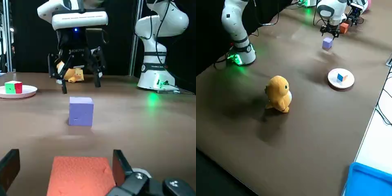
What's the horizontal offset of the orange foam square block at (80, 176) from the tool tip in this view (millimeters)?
14 right
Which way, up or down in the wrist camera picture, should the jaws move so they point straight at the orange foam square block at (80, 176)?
down
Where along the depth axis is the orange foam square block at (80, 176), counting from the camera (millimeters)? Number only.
150
